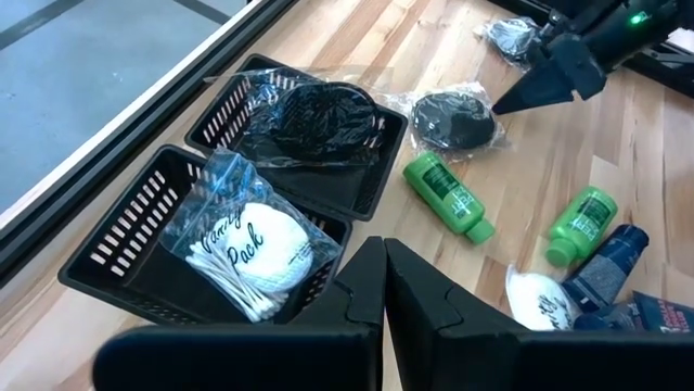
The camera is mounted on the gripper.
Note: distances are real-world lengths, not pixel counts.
A straight line from pixel column 45, row 285 to pixel column 585, row 249 would be 445 mm long.
From where the picture was taken, pixel column 23, row 48 is about 1383 mm away.
Of pixel column 315, row 250 and pixel column 66, row 152, the one farther from the camera is pixel column 66, row 152.
From where the picture was taken, pixel column 68, row 252 is about 262 mm away.
The distance from the camera to pixel column 585, row 249 is 324 mm.
From the viewpoint of this photo, pixel column 45, row 285 is 250 mm away.
Between pixel column 265, row 237 and pixel column 68, row 252, the distance is 154 mm.
Measured point to point, pixel column 66, row 152 and pixel column 315, row 250 are 1373 mm apart.
